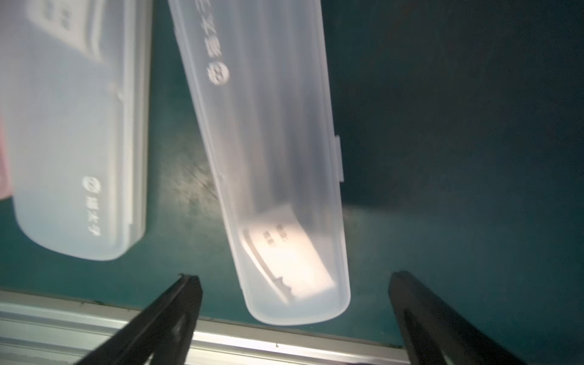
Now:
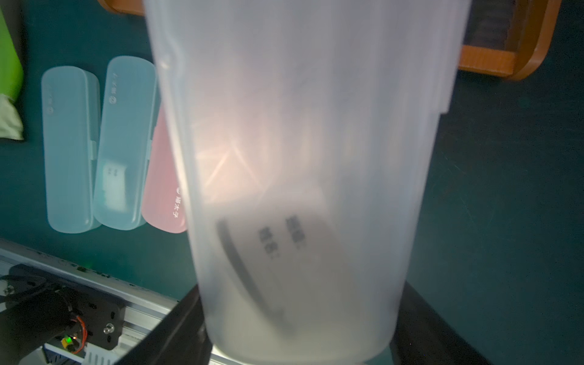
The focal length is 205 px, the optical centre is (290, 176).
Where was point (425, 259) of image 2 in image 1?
[368, 156]
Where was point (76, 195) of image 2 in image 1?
out of view
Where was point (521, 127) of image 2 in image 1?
out of view
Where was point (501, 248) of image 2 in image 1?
[498, 116]
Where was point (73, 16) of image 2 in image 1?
out of view
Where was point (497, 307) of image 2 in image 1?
[481, 218]
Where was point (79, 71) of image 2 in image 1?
out of view
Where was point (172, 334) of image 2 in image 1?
on the gripper
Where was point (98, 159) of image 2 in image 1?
out of view
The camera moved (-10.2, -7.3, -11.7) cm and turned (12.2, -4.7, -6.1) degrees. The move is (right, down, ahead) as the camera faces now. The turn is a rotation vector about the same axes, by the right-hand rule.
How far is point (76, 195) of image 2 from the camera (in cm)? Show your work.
Same point in image 1: out of view, so can't triangulate
Estimated depth ≈ 29.9 cm
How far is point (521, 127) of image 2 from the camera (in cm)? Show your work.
Same point in image 1: out of view, so can't triangulate
Estimated depth ≈ 23.0 cm
